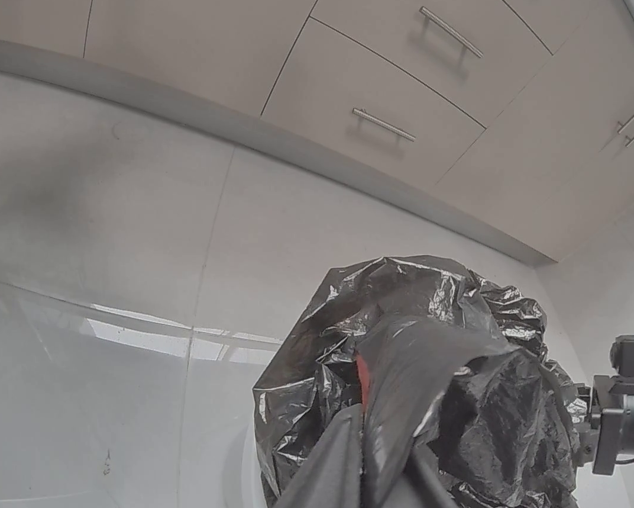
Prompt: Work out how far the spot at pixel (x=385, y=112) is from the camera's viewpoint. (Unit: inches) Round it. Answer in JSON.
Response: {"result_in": 23}

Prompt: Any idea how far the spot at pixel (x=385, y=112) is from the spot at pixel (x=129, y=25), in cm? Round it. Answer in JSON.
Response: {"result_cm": 52}

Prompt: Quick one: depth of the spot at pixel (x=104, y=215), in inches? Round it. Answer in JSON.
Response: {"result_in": 18}

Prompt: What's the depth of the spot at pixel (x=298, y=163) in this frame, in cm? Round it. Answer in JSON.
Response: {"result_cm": 76}

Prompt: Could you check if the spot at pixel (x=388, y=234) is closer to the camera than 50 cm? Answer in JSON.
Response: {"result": false}

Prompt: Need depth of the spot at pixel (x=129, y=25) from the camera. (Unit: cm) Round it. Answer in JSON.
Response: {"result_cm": 43}

